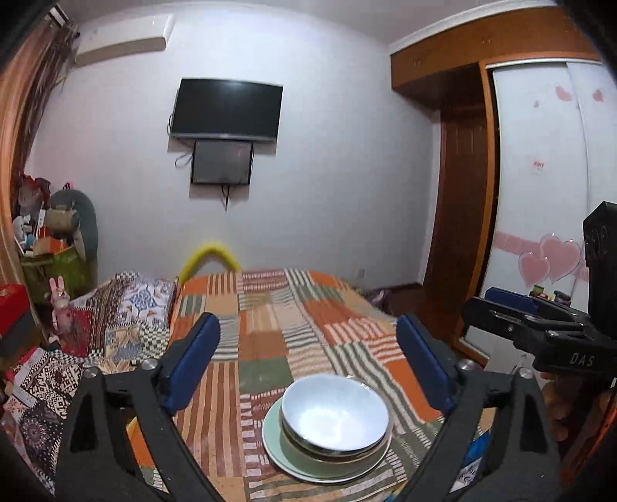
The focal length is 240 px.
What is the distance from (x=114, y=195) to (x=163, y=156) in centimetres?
44.8

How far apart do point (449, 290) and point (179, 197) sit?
2.473m

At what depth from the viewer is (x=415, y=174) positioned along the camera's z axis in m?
2.121

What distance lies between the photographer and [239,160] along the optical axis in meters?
1.413

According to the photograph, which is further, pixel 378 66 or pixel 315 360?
pixel 378 66

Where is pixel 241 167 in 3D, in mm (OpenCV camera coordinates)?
(-438, -531, 1429)

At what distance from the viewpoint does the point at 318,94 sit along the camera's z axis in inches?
61.41

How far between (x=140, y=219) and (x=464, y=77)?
257.7 centimetres

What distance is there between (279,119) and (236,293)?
1219 mm

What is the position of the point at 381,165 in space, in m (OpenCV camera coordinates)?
(0.633, -0.735, 1.932)

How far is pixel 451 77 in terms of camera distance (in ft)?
4.026

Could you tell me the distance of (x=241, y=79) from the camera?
1.317 m

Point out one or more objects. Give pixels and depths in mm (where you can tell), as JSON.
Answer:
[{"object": "pale blue bowl", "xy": [334, 413], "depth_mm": 283}, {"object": "wardrobe", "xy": [540, 173]}]

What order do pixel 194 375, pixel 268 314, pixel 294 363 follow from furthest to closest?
pixel 268 314 → pixel 294 363 → pixel 194 375

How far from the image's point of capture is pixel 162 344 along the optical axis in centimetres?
55.0

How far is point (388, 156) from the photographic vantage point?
1.944 metres

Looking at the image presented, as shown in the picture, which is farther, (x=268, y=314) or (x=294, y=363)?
(x=268, y=314)

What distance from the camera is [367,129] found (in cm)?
179.8
